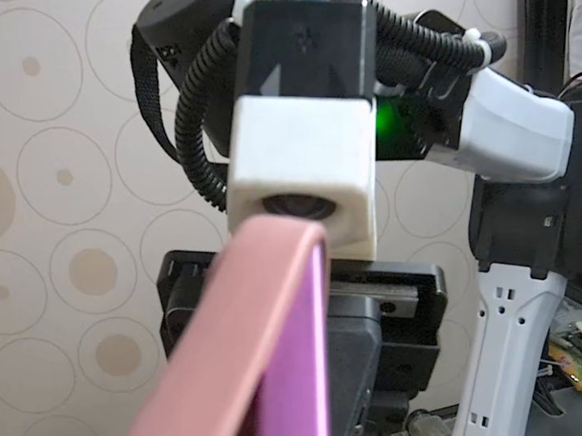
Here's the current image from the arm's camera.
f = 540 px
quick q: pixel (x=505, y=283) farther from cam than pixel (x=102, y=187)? No
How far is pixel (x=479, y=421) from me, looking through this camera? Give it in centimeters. ~44.7cm
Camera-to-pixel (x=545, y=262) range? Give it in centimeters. ~44.3cm
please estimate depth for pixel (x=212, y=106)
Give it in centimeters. ~19.1cm
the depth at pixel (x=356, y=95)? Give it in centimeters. ~12.2cm
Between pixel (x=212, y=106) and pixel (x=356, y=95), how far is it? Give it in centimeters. ~8.0cm
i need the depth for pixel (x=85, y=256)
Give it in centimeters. ~66.8cm
